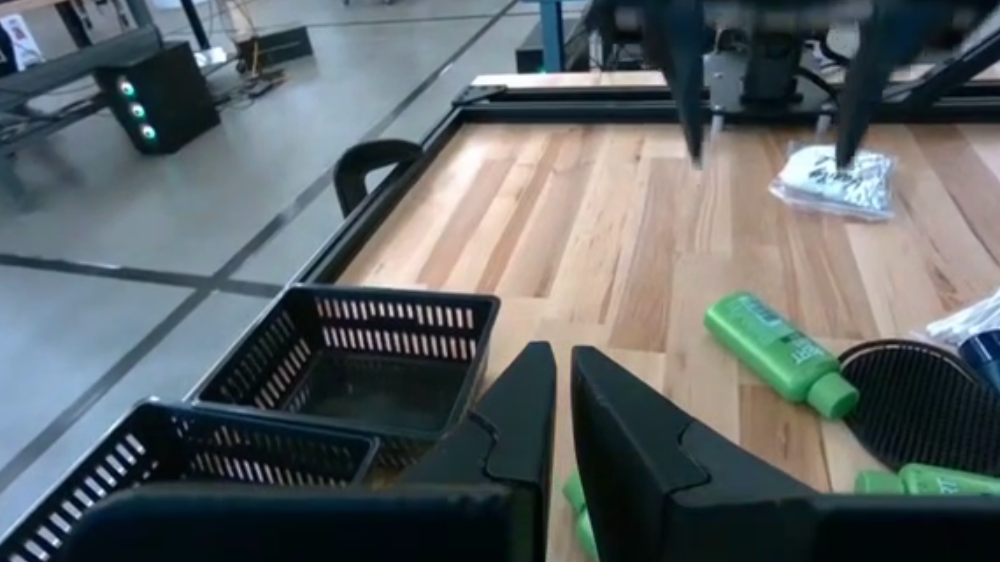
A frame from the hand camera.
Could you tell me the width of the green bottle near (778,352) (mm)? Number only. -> 36
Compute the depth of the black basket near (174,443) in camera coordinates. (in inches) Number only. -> 12.9
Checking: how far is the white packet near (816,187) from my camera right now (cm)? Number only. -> 49.3
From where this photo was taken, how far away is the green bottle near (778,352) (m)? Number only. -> 0.336
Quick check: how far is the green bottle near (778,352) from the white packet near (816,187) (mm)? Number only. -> 228
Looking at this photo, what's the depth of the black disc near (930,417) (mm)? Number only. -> 309
